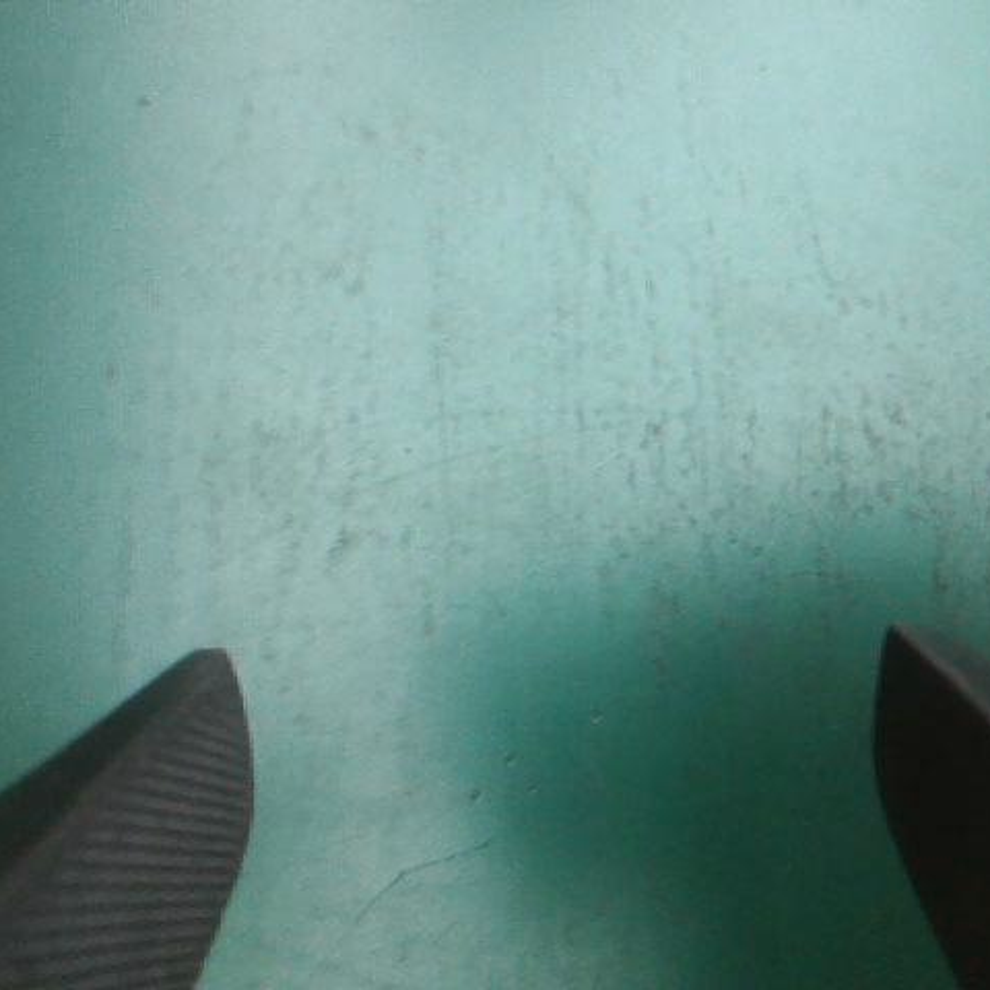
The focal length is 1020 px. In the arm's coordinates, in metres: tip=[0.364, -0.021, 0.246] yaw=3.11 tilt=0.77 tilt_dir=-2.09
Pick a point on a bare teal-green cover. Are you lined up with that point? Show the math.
Bare teal-green cover: at (557, 372)
Where the gripper would land, going straight down: (279, 746)
Gap right in the picture ≈ 0.084 m
Gap up in the picture ≈ 0.119 m
Picture right, in the arm's axes = (cos(yaw), sin(yaw)) = (cos(3.11), sin(3.11)) = (-1.000, 0.032)
Picture up, in the arm's axes = (-sin(yaw), cos(yaw)) = (-0.032, -1.000)
Move = gap right × picture right + gap up × picture up = 0.084 × (-1.000, 0.032) + 0.119 × (-0.032, -1.000) = (-0.088, -0.116) m
New position = tip + move = (0.364, -0.021) + (-0.088, -0.116) = (0.276, -0.137) m
Length of the move = √((-0.088)² + (-0.116)²) = 0.146 m
Lined up (within 0.02 m)? 0.146 ≥ 0.02, so no
